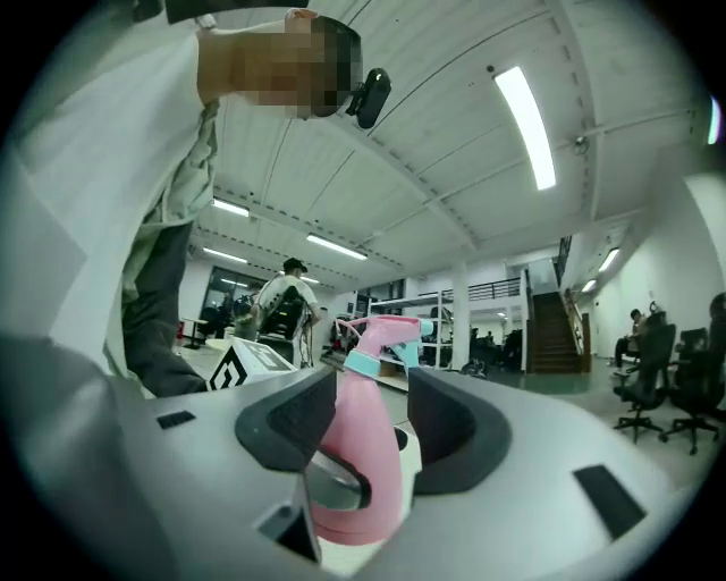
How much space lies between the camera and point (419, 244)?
127.74 inches

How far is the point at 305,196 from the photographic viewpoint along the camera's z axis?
2.29 metres

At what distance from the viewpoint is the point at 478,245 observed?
2.80m

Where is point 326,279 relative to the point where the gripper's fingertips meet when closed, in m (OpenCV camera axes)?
(-1.201, -0.193, 4.787)

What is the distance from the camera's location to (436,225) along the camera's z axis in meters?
2.62

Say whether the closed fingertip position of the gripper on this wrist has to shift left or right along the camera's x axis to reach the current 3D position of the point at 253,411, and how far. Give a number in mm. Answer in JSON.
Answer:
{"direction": "left", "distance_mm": 33}

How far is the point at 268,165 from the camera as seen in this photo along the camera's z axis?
171.9 centimetres

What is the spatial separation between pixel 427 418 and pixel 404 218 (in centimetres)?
278.1

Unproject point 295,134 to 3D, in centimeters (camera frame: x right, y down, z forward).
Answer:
(-74.5, -154.7, 135.6)

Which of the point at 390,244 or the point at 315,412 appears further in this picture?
the point at 390,244

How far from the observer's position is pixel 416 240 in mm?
3097

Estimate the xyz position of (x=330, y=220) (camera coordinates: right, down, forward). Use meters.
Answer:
(-0.639, -1.099, 2.821)

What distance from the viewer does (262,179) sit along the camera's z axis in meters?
1.94

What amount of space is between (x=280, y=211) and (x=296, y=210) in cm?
31.5

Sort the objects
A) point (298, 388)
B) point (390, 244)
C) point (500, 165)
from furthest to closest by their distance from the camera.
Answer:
point (390, 244) → point (500, 165) → point (298, 388)

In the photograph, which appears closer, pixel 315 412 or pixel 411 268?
pixel 315 412

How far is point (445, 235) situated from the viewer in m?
2.83

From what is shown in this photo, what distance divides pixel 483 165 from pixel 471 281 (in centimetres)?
354.4

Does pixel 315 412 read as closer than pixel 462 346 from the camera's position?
Yes

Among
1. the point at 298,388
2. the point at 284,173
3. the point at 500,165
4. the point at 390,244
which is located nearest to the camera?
the point at 298,388

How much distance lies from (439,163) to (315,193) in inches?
65.05

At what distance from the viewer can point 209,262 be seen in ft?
12.07

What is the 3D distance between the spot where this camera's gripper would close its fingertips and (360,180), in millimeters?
2290

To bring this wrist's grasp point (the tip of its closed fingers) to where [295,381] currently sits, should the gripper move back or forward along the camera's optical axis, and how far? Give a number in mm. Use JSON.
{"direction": "back", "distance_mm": 37}

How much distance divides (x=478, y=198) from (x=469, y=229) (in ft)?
2.51

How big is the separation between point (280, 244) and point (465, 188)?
12.344 feet

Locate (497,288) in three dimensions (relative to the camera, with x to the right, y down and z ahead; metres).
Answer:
(3.435, 0.115, 3.928)
